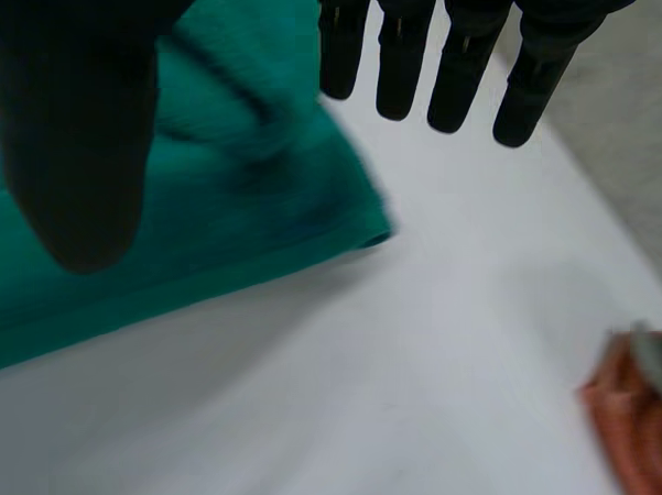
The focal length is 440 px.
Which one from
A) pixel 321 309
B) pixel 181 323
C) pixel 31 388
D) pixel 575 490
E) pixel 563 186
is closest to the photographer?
pixel 31 388

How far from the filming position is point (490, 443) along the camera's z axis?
277 mm

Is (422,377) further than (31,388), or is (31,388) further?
(422,377)

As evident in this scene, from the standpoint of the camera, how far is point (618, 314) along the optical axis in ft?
1.600

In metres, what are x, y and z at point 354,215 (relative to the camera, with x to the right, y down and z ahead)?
(0.013, -0.018, 0.246)

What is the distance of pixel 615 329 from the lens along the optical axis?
1.517 feet

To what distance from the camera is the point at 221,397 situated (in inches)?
7.60

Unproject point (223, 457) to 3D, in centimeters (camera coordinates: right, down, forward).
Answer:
(-4.5, 8.8, 18.2)

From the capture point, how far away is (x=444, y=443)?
0.838ft

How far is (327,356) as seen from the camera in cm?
23.5

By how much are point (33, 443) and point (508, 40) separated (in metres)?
0.746

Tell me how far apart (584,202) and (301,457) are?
1.857 ft

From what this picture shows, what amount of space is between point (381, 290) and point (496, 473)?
132 millimetres

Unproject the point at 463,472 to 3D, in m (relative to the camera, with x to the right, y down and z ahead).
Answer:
(0.077, 0.132, 0.254)

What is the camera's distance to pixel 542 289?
40.8 centimetres

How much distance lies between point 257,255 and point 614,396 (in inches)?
11.56

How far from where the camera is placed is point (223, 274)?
21.4 cm

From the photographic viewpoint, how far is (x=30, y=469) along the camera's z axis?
146 millimetres

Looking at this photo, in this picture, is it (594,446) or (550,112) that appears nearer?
(594,446)

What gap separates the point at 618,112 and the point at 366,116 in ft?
1.482

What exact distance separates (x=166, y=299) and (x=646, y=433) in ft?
1.118

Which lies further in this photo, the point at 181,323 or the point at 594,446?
the point at 594,446

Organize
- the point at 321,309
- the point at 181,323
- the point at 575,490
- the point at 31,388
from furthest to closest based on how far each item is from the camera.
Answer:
the point at 575,490
the point at 321,309
the point at 181,323
the point at 31,388
